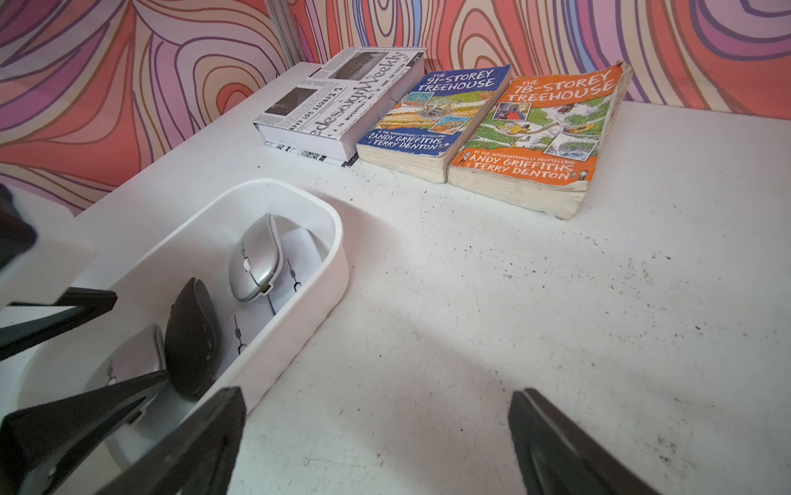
(1) If the gripper were lined up over the newspaper located at (322, 107) but meant to reach the book located at (525, 160), which way should it shift in the image, right or left?
Solution: right
(2) If the wrist camera rolled 180 degrees about its lens axis, on which side of the book located at (525, 160) would the newspaper located at (322, 107) appear, left or right?
Solution: right
(3) A time-of-flight sensor at the camera times light round trips. Which gives the longer round trip: the newspaper located at (322, 107) or the book located at (525, 160)?
Solution: the newspaper
